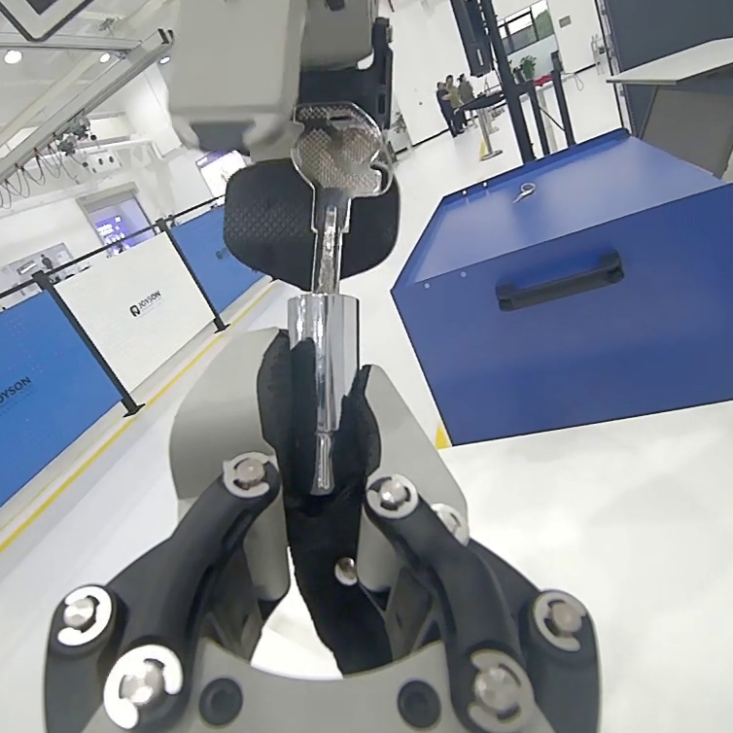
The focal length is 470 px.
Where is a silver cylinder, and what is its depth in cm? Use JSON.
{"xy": [323, 319], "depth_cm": 12.2}
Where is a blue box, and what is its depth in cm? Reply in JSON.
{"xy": [608, 294], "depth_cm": 54.9}
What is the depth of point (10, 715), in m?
1.370
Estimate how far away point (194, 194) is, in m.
6.469
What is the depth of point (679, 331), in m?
0.547
